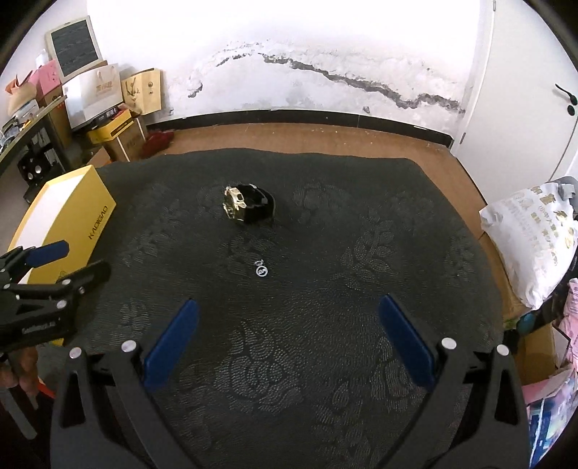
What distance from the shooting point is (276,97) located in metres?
1.301

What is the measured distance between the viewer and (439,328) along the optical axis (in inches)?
8.40

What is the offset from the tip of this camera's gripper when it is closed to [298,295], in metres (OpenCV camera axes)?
(0.008, 0.031, 0.122)

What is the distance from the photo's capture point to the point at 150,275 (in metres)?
0.263

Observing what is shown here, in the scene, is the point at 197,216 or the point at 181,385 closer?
the point at 181,385

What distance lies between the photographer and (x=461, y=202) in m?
0.999

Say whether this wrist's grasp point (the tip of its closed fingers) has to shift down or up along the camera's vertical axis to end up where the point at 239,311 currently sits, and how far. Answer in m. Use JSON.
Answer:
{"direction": "down", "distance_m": 0.049}

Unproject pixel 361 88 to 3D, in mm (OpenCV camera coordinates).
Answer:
(475, -995, 1183)

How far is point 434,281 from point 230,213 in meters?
0.303

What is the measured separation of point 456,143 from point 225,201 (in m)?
1.793

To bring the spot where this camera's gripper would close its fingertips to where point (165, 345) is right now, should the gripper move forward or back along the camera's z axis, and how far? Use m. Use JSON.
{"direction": "back", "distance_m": 0.058}

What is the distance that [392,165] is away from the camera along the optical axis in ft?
1.344

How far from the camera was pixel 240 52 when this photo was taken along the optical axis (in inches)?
40.55

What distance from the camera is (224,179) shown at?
378 mm

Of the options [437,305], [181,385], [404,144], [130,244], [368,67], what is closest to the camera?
[181,385]

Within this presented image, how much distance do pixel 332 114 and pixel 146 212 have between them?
1.418 metres

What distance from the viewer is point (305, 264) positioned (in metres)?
0.276

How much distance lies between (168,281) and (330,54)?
148.5cm

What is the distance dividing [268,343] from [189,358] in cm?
9.3

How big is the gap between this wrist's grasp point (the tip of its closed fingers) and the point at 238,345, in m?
0.131

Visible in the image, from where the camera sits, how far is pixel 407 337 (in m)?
0.079

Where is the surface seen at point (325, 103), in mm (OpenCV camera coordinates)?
(242, -915, 1308)

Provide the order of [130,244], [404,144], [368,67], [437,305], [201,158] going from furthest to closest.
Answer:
[404,144] > [368,67] > [201,158] > [130,244] > [437,305]

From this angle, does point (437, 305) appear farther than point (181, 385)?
Yes

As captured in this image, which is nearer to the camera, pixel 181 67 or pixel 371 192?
pixel 371 192

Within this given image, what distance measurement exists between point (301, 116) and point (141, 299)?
151.4 cm

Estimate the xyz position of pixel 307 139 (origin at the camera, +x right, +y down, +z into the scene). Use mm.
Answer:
(113, -616, 1305)
